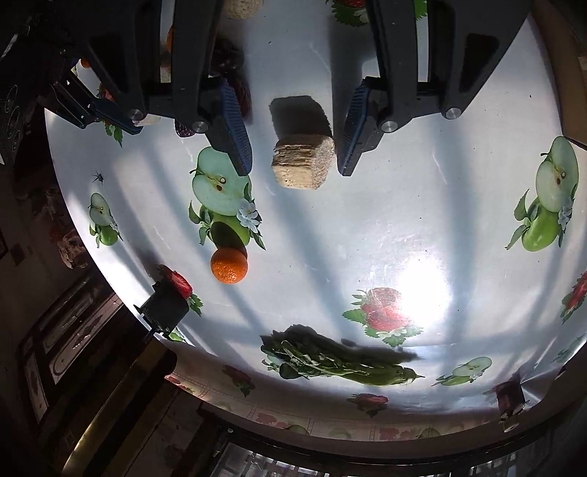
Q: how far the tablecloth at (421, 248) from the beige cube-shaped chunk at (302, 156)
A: About 10.0 cm.
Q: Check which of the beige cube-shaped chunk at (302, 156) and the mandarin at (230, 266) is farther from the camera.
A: The mandarin.
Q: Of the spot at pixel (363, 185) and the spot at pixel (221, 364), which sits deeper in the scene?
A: The spot at pixel (221, 364).
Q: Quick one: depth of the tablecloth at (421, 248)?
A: About 13.5 cm.
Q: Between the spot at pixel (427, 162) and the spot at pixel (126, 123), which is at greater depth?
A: The spot at pixel (126, 123).
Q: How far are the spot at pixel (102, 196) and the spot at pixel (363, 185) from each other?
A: About 34.5 cm.
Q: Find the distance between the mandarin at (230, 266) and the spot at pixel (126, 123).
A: About 15.8 cm.
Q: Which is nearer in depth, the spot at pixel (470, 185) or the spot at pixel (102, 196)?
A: The spot at pixel (470, 185).
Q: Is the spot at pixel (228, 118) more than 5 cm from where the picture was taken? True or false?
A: True.
